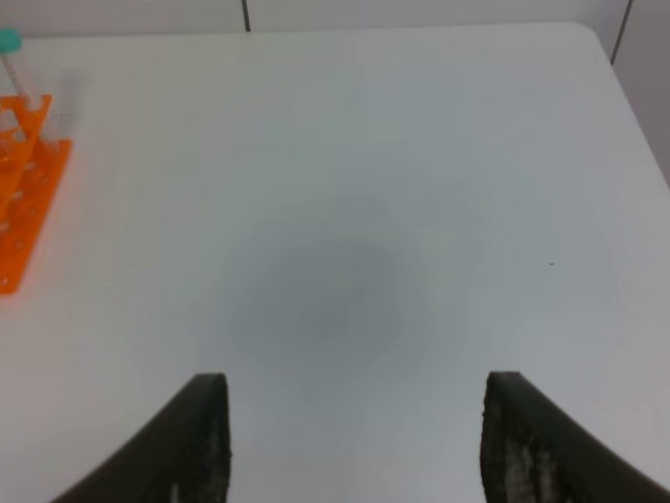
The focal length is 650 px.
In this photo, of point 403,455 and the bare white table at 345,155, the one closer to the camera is point 403,455.
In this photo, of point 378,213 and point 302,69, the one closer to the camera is point 378,213.
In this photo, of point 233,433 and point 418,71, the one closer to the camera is point 233,433.
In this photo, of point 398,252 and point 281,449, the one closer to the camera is point 281,449.
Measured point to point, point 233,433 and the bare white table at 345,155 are 261 millimetres apart.
